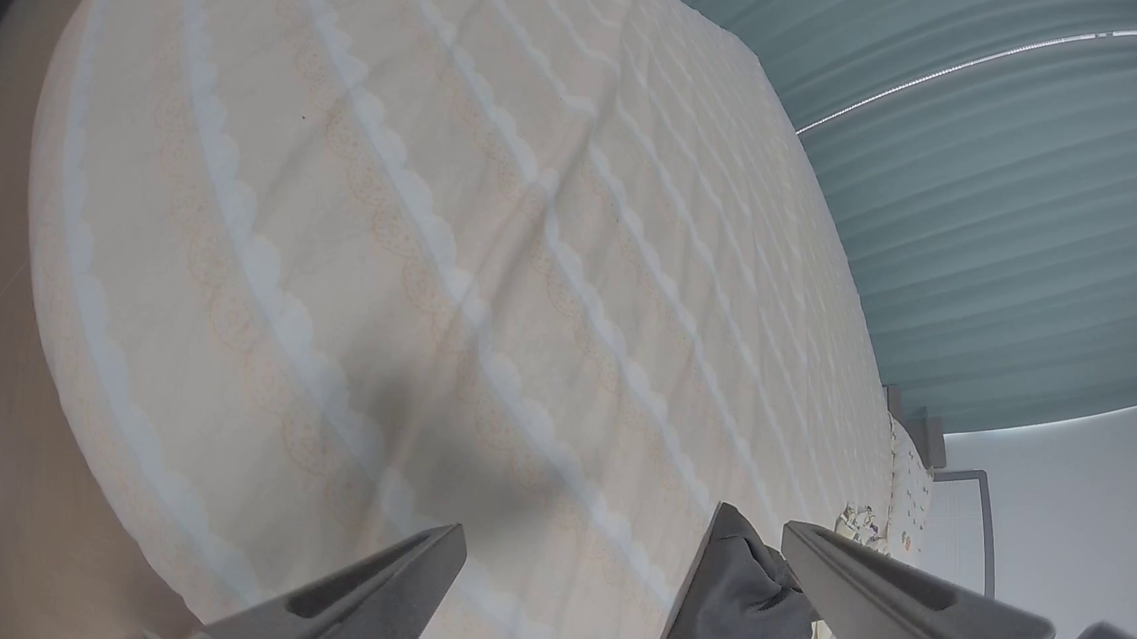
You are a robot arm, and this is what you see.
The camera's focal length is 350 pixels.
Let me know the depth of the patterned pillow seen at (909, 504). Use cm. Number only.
96.6
